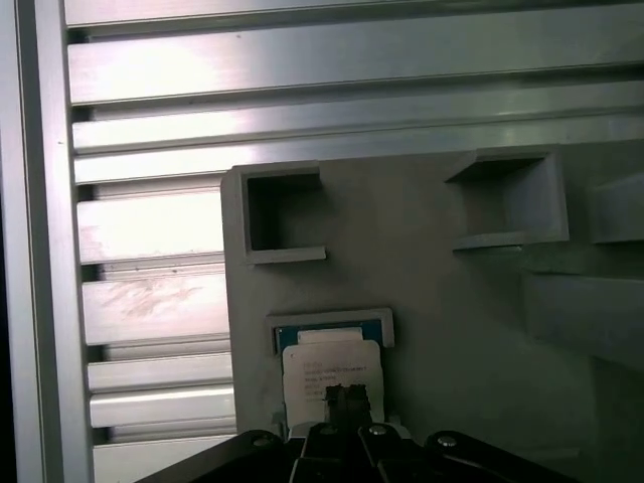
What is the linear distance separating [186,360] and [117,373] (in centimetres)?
3.5

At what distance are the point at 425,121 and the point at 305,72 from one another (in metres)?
0.064

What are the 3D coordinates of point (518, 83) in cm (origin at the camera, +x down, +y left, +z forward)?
(-8.2, -10.1, 20.0)

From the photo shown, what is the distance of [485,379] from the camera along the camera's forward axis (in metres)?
0.188

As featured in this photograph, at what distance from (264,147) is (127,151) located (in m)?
0.069

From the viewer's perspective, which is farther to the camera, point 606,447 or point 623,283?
point 606,447

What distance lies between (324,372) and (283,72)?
0.145m

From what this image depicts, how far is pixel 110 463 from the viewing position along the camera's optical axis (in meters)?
0.192

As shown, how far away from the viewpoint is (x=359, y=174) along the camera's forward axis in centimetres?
19.2

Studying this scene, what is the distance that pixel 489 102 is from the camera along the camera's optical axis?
19.9cm

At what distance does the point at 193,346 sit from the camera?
19.5cm

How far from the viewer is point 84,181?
0.197m

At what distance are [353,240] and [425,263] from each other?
36 millimetres

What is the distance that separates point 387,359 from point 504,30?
0.572 feet

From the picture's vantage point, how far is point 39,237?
0.196 m

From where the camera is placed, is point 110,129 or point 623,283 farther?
point 110,129

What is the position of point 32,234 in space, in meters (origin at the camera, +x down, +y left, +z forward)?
(-0.005, 0.142, 0.195)

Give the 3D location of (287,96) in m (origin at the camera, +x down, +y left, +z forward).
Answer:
(-0.075, 0.016, 0.200)

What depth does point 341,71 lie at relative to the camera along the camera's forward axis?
0.653 ft

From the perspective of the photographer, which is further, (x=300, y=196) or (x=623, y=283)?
(x=300, y=196)

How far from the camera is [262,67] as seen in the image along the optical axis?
19.9 cm
